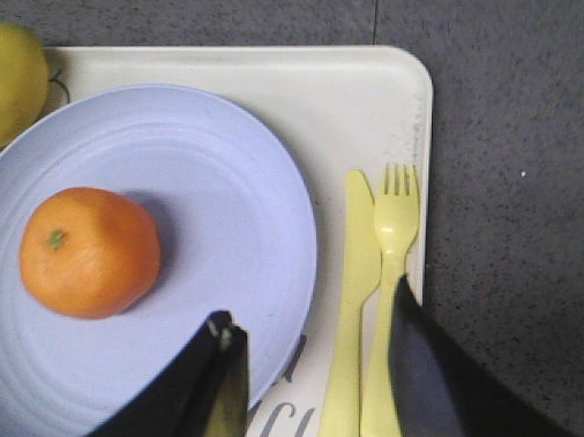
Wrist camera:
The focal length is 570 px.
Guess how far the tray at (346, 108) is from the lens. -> 35 cm
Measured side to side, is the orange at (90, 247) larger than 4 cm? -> yes
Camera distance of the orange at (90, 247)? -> 28 cm
